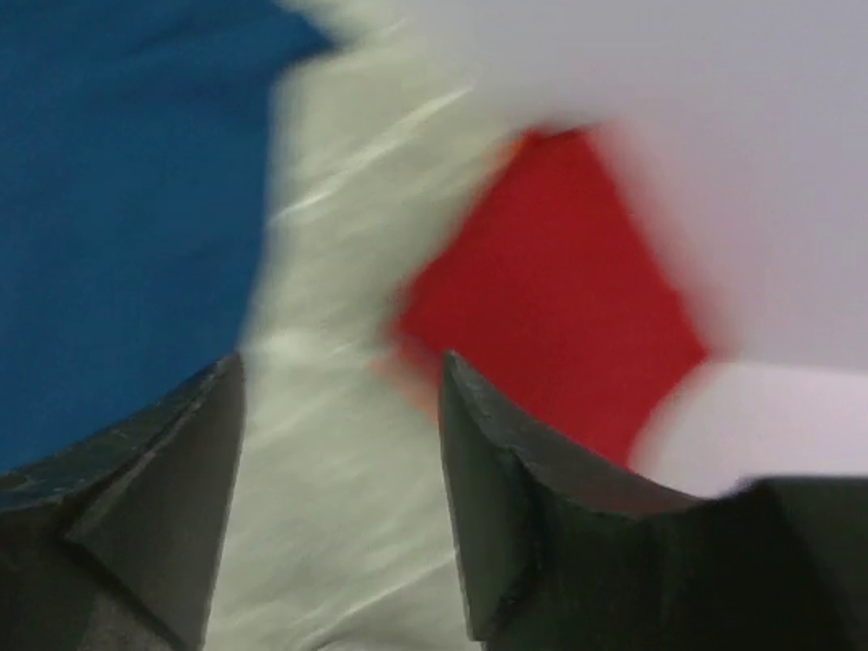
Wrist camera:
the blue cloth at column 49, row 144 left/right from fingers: 6.9 in left.
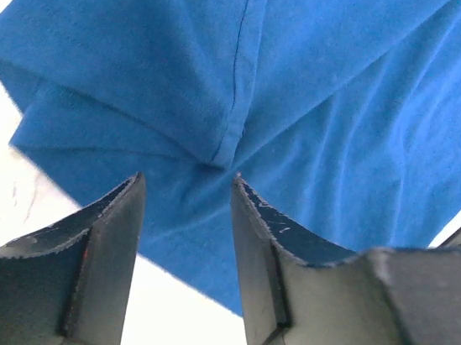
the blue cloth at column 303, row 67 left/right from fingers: 2.5 in right.
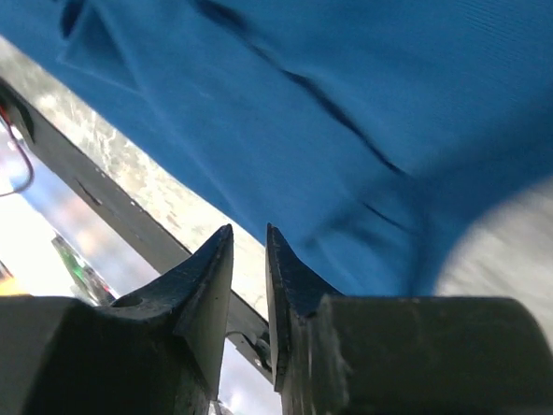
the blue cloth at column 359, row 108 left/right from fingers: 1.6 in right.
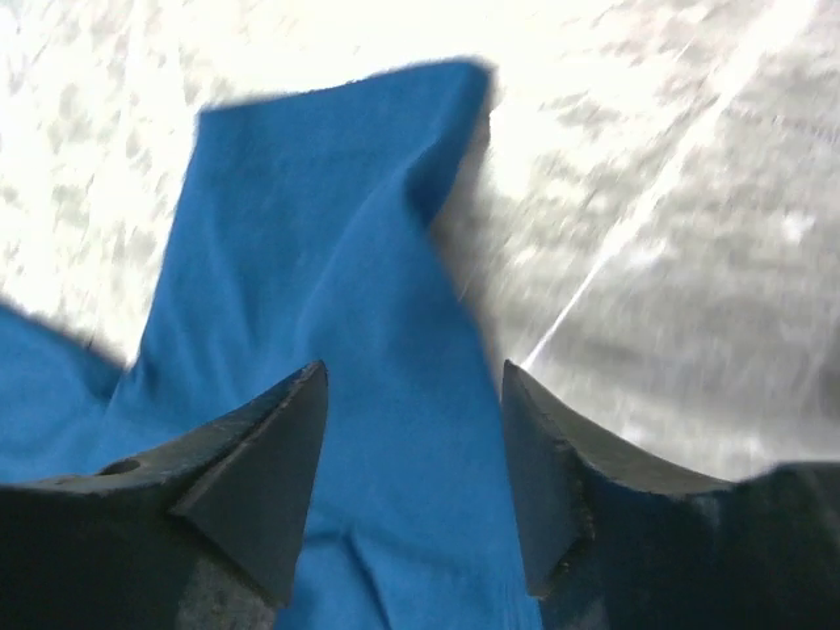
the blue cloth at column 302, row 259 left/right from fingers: 1.8 in left.
